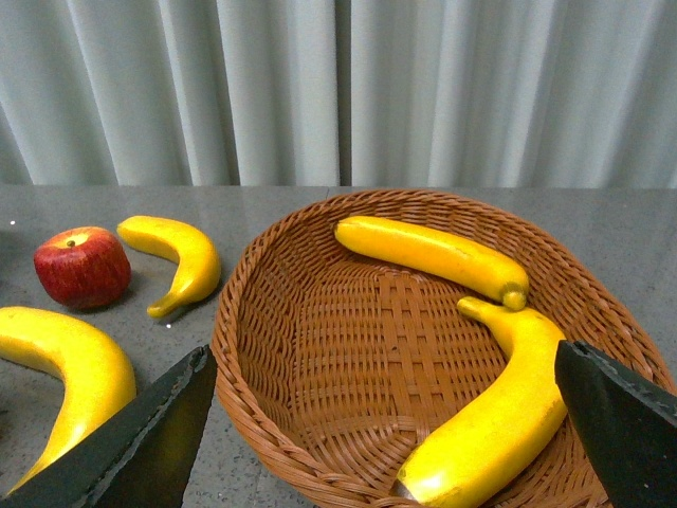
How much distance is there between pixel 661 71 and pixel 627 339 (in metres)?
0.51

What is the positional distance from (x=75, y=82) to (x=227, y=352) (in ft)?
1.93

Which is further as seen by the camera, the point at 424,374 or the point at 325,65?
the point at 325,65

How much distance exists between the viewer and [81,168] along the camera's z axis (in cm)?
67.3

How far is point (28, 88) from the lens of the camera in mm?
589

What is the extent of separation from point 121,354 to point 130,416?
24.3 centimetres

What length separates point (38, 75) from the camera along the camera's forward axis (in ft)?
1.93

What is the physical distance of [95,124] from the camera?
0.65m

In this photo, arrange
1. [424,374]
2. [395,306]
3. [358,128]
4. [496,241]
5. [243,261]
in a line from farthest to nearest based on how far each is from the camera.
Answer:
[358,128], [496,241], [395,306], [243,261], [424,374]

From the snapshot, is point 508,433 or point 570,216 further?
point 570,216

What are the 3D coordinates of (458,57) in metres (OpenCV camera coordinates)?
(0.157, -0.265, 0.550)

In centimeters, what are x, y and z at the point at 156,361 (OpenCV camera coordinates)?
(-13.9, 7.8, 31.8)

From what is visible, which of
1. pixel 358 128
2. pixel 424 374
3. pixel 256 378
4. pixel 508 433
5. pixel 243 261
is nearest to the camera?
pixel 508 433

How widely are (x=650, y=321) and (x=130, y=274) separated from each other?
0.47 meters

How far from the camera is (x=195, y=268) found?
1.242ft

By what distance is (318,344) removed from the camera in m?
0.32

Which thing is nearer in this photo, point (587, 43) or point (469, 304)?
point (469, 304)

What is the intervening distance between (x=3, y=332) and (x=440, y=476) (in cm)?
31.1

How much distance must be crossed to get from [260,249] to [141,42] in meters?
0.42

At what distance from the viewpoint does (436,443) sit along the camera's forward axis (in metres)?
0.20

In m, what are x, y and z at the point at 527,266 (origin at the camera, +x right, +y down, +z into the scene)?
(0.157, 0.006, 0.350)

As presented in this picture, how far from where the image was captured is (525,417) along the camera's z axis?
0.21m

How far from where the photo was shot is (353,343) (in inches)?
12.54
